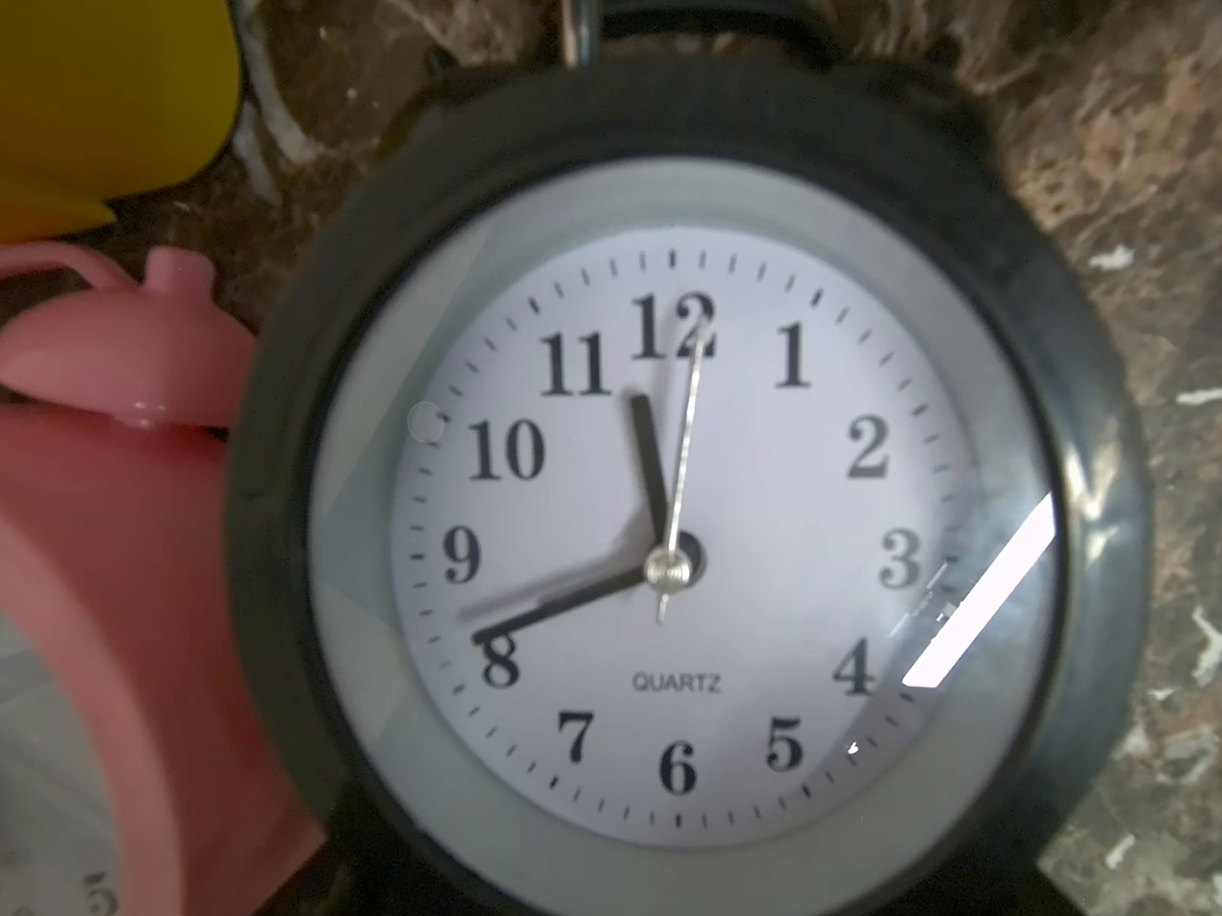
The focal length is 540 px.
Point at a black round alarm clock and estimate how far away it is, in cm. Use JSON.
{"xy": [639, 328], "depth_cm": 6.5}
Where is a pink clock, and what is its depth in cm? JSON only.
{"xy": [100, 502], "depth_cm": 7.2}
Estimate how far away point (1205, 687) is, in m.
0.097
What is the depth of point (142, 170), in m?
0.090
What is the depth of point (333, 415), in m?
0.061
